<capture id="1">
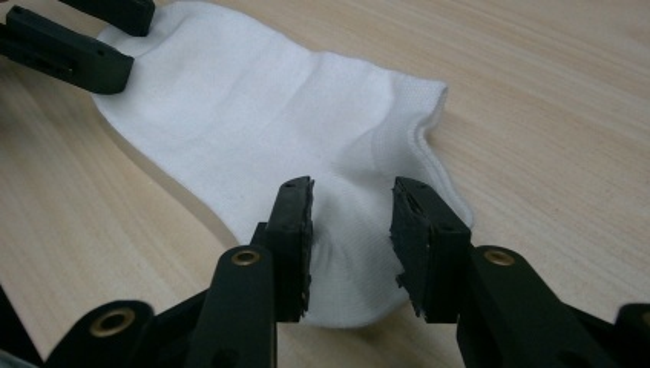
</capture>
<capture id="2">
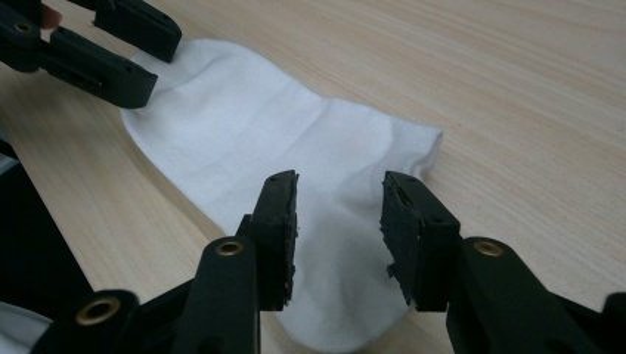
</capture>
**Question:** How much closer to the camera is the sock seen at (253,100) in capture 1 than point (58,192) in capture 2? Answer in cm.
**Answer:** 2.7 cm.

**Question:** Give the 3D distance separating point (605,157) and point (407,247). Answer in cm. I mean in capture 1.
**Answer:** 9.2 cm.

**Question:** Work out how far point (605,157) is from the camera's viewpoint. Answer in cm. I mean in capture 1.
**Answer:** 11.8 cm.

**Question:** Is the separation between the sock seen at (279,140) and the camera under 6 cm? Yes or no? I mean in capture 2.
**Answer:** No.

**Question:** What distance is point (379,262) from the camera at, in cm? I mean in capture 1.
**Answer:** 9.3 cm.

